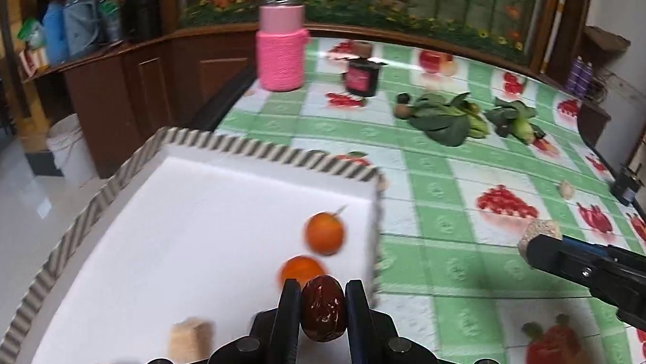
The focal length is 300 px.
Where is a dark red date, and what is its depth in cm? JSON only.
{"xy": [323, 314], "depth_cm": 11.0}
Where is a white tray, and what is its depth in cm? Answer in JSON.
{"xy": [85, 213], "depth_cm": 17.6}
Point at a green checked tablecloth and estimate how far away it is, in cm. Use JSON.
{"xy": [469, 290], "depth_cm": 21.5}
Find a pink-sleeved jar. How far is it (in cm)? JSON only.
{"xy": [280, 50], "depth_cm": 40.1}
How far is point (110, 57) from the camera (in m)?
0.902
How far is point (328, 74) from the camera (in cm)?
53.6
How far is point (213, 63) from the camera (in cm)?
114.7
